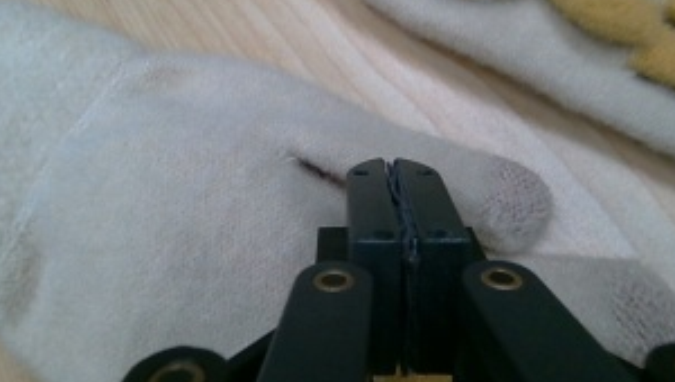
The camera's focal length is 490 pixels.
depth at the spot at pixel 417,317 (centimeters) ... 8
depth at the bear glove @ 592,21 (centimeters) ... 12
depth at the spot at pixel 277,73 (centimeters) ... 12
depth at the spot at pixel 52,37 (centimeters) ... 13
depth at the spot at pixel 635,73 (centimeters) ... 12
depth at the spot at pixel 68,230 (centimeters) ... 10
viewer distance to the spot at pixel 662,93 (centimeters) ... 12
